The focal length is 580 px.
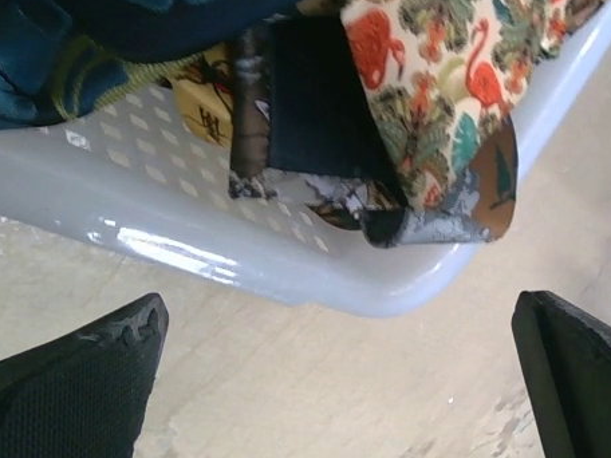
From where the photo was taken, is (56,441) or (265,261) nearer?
(56,441)

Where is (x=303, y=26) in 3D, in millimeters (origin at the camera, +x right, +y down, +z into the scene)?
(0, -46, 131)

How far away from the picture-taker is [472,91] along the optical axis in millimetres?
142

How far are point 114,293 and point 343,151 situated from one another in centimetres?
16.7

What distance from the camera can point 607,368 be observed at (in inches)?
3.80

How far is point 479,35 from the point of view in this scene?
0.14m

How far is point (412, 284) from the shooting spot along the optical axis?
0.667ft

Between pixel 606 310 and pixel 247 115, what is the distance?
0.52m

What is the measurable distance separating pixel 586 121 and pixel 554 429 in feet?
1.07

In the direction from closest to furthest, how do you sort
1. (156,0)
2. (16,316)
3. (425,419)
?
(156,0) < (16,316) < (425,419)

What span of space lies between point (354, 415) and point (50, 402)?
32.6cm

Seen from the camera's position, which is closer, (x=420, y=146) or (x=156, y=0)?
(x=156, y=0)

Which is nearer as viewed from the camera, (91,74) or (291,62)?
(91,74)

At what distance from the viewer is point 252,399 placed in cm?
34.4

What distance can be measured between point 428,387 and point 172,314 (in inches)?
8.95

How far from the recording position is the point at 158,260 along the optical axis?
0.511 ft

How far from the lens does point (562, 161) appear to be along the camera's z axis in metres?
0.40

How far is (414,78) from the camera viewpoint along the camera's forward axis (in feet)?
0.42

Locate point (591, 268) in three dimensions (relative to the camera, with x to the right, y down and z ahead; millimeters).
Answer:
(255, 36, 486)

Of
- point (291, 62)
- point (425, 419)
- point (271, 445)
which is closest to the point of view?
point (291, 62)

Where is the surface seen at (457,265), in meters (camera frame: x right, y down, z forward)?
(0.058, 0.014, 0.213)

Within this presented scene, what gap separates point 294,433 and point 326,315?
3.46 inches

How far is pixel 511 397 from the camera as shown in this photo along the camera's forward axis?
0.51 meters
